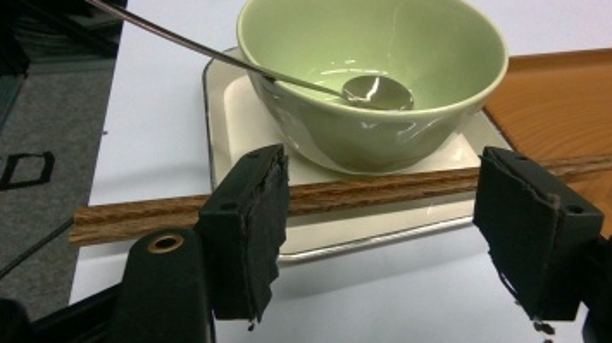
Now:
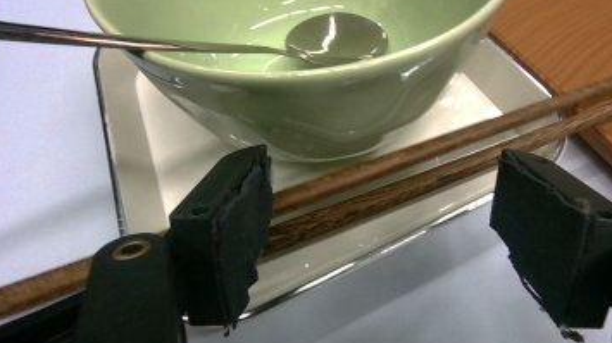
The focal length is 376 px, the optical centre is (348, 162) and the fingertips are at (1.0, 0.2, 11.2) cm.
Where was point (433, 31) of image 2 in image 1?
[446, 102]
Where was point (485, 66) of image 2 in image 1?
[479, 134]
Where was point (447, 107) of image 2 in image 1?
[447, 155]
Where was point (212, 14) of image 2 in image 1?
[297, 58]
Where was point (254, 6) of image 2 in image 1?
[325, 58]
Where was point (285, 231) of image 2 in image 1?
[318, 203]
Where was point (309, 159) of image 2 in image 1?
[345, 170]
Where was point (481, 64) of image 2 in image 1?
[477, 132]
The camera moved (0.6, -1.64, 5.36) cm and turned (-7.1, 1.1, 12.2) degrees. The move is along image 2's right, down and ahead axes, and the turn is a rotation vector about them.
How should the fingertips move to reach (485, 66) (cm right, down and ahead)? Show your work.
In image 1: (479, 134)
Lens distortion: small
With the camera's turn undone = (479, 134) rotated by (7.1, -1.1, -12.2) degrees = (460, 60)
Shift in x = 460 - 485 = -25 px
Pixels from centre = 460 - 348 = 112 px
Depth = (focal length × move right - pixels from centre × move ahead) / shift = (376 × 0.6 - 112 × 5.36) / (-25) = (225.6 - 600.32) / (-25) = -374.72 / (-25) = 15.0 cm
Right of the camera = (x - centre x) × depth / focal length = (485 - 348) × 15.0 / 376 = 5.5 cm
Down from the camera = (y - centre y) × depth / focal length = (66 - 162) × 15.0 / 376 = -3.8 cm
Offset = (right, down, depth) - fingertips = (5.5, -3.8, 15.0) - (1.0, 0.2, 11.2) = (4.5, -4.0, 3.8) cm
Between the fingers? no
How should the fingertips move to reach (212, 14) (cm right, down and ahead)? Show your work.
In image 1: (297, 58)
Lens distortion: small
With the camera's turn undone = (297, 58) rotated by (7.1, -1.1, -12.2) degrees = (261, 20)
Shift in x = 261 - 212 = 49 px
Pixels from centre = 261 - 348 = -87 px
Depth = (focal length × move right - pixels from centre × move ahead) / shift = (376 × 0.6 - (-87) × 5.36) / 49 = (225.6 - (-466.32)) / 49 = 691.92 / 49 = 14.1 cm
Right of the camera = (x - centre x) × depth / focal length = (212 - 348) × 14.1 / 376 = -5.1 cm
Down from the camera = (y - centre y) × depth / focal length = (14 - 162) × 14.1 / 376 = -5.5 cm
Offset = (right, down, depth) - fingertips = (-5.1, -5.5, 14.1) - (1.0, 0.2, 11.2) = (-6.1, -5.7, 2.9) cm
Between the fingers? no
